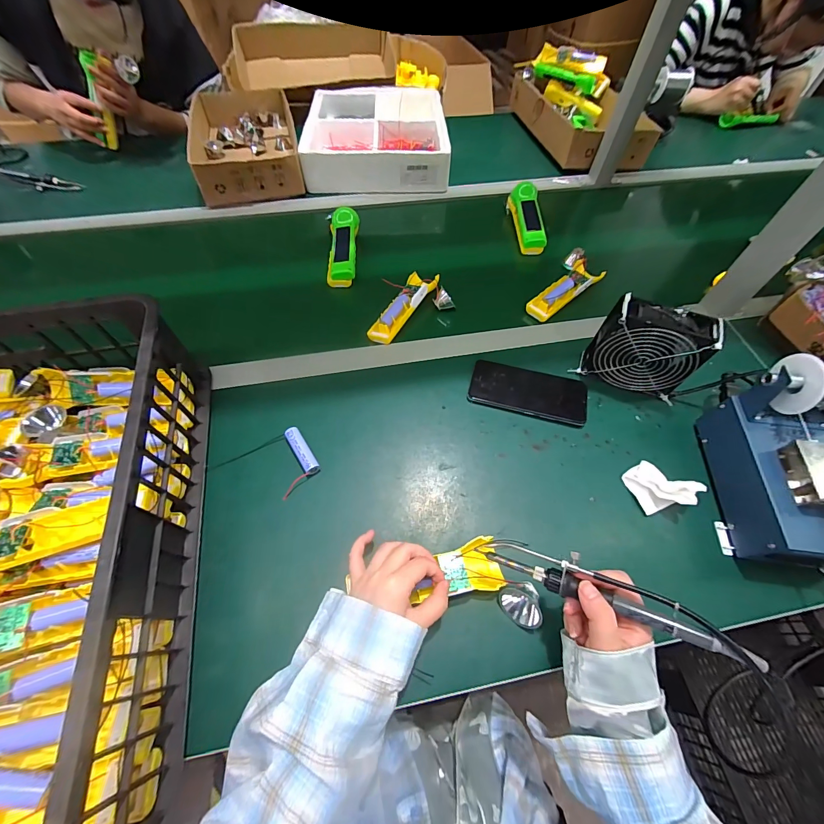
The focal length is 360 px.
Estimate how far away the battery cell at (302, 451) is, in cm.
45.3
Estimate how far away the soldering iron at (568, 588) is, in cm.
29.8
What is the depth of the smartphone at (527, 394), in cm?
50.7
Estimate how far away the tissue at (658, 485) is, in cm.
42.6
